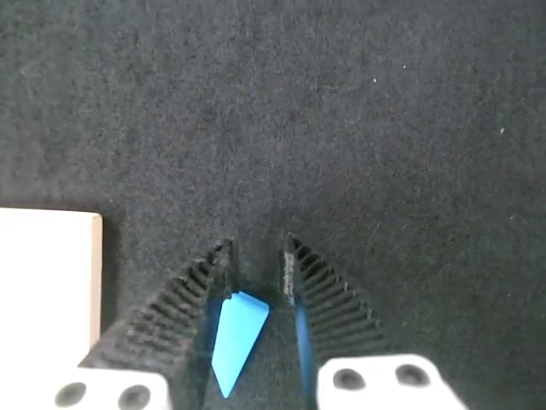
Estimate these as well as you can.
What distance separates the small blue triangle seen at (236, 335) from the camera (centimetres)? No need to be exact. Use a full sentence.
Seen from the camera, the small blue triangle seen at (236, 335) lies at a depth of 13 cm.

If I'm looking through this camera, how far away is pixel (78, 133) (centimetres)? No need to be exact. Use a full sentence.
The distance from the camera to pixel (78, 133) is 14 cm.

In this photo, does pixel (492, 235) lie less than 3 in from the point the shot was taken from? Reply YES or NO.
NO

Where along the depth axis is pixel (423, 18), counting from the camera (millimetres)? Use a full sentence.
In camera coordinates, pixel (423, 18) has a depth of 134 mm.

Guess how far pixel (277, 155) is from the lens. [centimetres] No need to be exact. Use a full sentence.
Pixel (277, 155) appears at a camera distance of 14 cm.

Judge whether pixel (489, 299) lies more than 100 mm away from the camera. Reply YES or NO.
YES

